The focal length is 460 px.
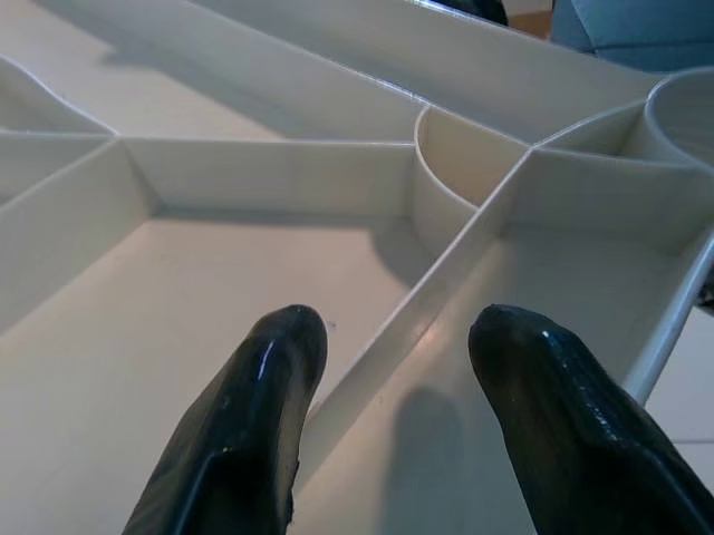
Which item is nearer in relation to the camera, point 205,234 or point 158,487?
point 158,487

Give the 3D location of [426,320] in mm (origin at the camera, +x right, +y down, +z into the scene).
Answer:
(19, 16, 132)

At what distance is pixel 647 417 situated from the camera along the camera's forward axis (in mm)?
66

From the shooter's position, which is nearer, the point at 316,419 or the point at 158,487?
the point at 158,487

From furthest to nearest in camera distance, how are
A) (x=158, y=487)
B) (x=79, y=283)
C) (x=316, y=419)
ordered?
(x=79, y=283) → (x=316, y=419) → (x=158, y=487)

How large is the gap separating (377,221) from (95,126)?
13.7cm

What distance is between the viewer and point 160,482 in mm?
57

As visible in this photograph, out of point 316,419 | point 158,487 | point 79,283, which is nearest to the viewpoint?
point 158,487

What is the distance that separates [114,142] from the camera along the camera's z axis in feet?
0.507

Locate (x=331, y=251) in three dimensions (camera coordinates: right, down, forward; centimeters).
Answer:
(-1.0, -0.6, 16.7)

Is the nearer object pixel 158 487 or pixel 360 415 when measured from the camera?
pixel 158 487

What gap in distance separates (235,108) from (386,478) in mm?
170

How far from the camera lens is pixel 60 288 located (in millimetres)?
145

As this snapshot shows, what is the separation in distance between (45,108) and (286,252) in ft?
0.393

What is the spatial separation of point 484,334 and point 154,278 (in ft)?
0.412

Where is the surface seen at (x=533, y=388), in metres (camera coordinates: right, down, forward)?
(0.028, 0.020, 0.073)

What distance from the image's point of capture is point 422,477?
0.109m

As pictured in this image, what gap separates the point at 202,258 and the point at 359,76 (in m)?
0.095

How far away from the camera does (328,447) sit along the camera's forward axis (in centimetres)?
11.2

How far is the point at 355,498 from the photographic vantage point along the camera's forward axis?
10.7cm

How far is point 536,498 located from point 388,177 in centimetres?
10.5

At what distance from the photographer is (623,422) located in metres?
0.061

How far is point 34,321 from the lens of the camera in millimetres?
154
